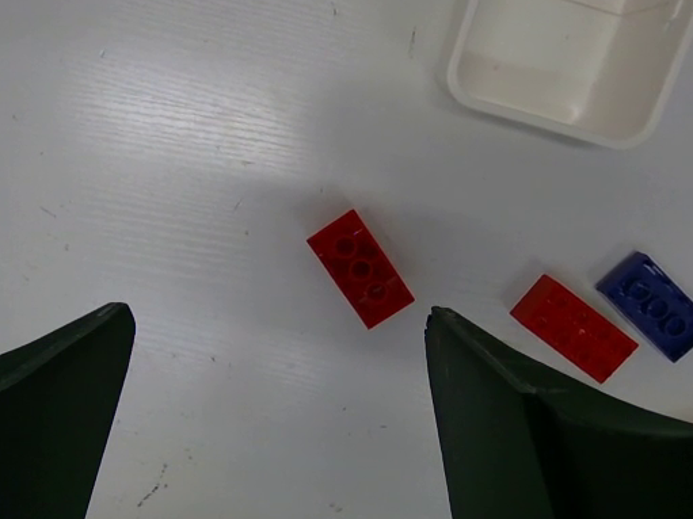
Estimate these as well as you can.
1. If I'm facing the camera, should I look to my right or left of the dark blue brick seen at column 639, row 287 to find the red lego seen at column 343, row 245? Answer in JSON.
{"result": "right"}
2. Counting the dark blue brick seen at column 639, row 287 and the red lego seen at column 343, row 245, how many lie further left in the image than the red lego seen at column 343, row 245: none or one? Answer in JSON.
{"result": "none"}
